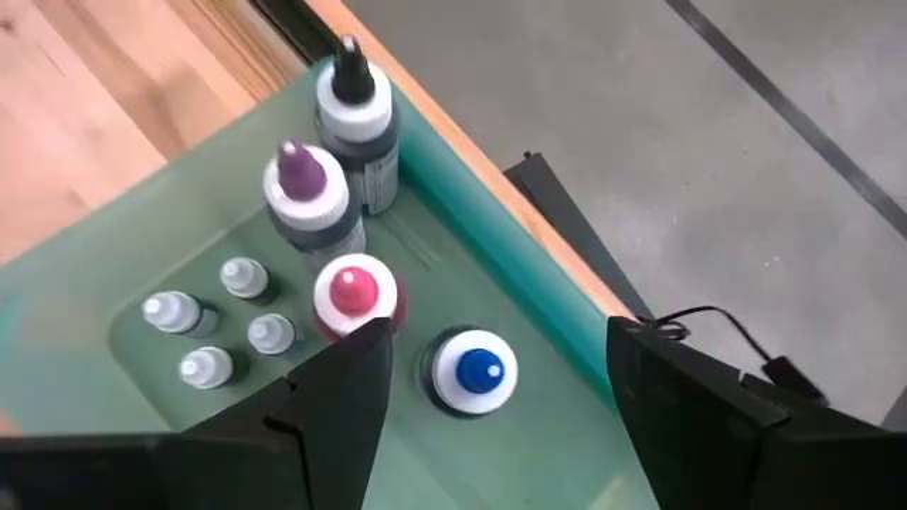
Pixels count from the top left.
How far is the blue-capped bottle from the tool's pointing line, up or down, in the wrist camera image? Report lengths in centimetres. 2.8 down
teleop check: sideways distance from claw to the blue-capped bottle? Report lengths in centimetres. 0.6 left
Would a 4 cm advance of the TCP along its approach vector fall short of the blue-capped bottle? no
